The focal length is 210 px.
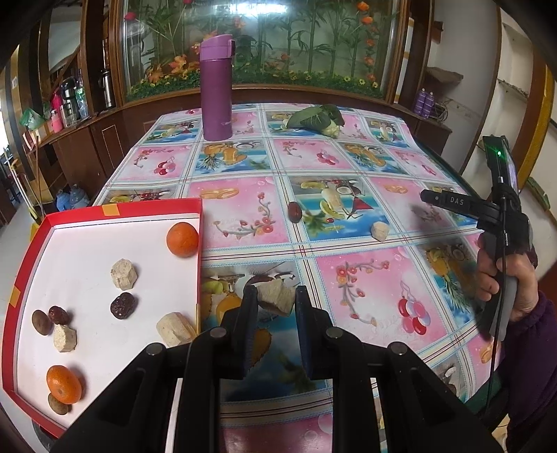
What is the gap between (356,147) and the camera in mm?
434

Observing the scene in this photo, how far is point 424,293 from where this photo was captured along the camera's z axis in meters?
0.194

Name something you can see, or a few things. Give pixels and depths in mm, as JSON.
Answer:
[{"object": "red tray", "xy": [122, 209], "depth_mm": 211}, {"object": "leafy vegetable", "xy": [317, 117], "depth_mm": 436}, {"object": "beige fruit chunk", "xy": [275, 300], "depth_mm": 119}, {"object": "purple flask", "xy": [217, 91], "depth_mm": 327}, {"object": "loose date", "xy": [294, 211], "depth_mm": 251}]

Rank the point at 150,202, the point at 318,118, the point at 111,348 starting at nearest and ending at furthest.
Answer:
1. the point at 111,348
2. the point at 150,202
3. the point at 318,118

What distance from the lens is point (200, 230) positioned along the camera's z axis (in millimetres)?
196

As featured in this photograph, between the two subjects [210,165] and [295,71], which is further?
[295,71]

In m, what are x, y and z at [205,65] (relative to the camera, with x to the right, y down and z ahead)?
(-0.128, -0.309, 0.284)

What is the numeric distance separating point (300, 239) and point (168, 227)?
15.2 cm

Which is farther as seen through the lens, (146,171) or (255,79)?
(255,79)

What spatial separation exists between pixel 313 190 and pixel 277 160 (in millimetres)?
101

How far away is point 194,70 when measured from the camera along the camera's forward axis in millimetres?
929

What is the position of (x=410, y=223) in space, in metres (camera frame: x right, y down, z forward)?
(0.198, -0.019, 0.272)

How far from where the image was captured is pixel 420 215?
11.29 inches

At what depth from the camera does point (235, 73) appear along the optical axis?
1012 mm

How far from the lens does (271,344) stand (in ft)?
0.521

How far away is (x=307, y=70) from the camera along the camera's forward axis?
104.8 cm

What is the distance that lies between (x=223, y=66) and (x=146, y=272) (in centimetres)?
36.4

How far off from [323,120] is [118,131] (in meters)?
1.329
